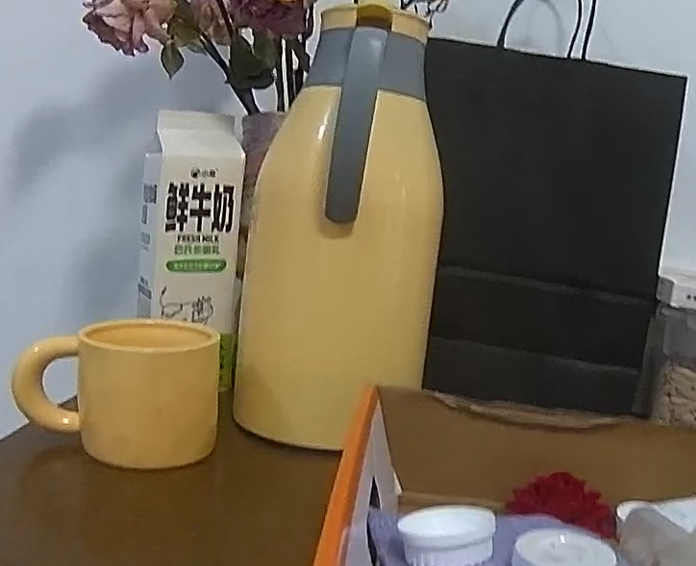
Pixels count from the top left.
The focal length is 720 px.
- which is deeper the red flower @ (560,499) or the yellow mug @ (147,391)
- Looks like the yellow mug.
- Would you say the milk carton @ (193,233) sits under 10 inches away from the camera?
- No.
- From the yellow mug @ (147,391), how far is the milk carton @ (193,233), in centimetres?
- My estimate is 19 centimetres.
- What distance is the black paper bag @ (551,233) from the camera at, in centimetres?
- About 59 centimetres from the camera.
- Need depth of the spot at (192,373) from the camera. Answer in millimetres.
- About 436 millimetres.
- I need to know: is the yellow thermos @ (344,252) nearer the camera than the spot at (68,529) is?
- No.
